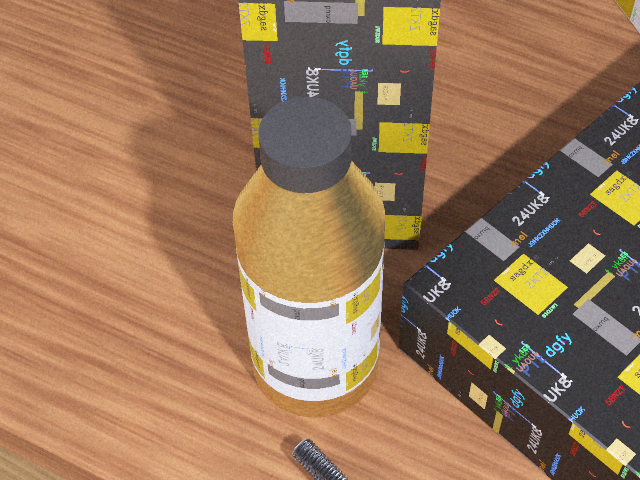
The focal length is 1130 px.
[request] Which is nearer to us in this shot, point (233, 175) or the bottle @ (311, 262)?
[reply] the bottle @ (311, 262)
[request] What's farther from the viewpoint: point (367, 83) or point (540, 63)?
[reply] point (540, 63)
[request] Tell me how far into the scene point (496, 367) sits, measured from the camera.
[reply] about 42.9 cm
